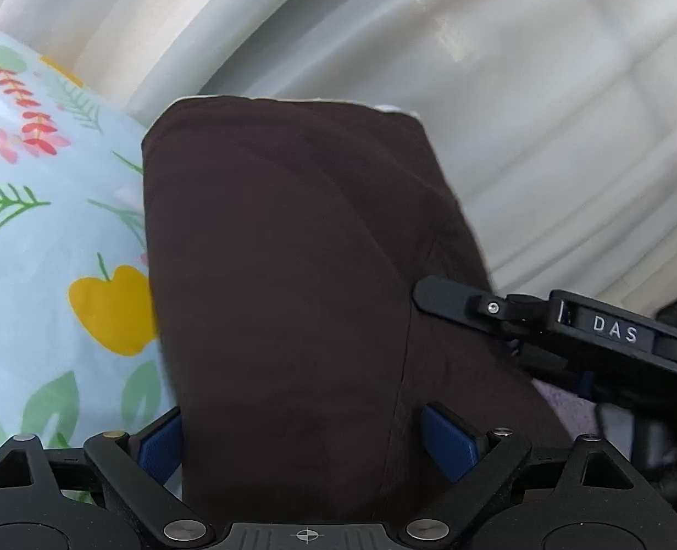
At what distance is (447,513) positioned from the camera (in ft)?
0.20

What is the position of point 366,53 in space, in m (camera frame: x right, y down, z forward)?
(0.037, -0.262, 0.424)

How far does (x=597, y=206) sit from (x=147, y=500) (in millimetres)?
732

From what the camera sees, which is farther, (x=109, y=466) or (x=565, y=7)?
(x=565, y=7)

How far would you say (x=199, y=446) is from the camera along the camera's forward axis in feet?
0.39

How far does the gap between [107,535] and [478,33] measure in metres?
0.55

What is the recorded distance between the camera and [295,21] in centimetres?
39.1

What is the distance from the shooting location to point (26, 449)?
0.07m

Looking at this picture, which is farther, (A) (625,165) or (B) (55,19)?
(A) (625,165)

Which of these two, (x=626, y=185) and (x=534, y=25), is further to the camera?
(x=626, y=185)

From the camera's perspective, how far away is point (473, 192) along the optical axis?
0.57 metres

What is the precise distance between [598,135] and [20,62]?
73.6cm

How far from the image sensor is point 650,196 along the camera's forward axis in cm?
56.9

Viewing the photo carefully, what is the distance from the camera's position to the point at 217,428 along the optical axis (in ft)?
0.40

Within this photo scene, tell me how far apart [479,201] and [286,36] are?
1.193 feet

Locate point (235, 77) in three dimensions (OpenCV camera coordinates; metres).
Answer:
(-0.116, -0.235, 0.424)

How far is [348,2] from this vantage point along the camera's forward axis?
38.1 cm

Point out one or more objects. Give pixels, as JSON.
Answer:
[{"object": "dark brown garment", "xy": [294, 301]}]
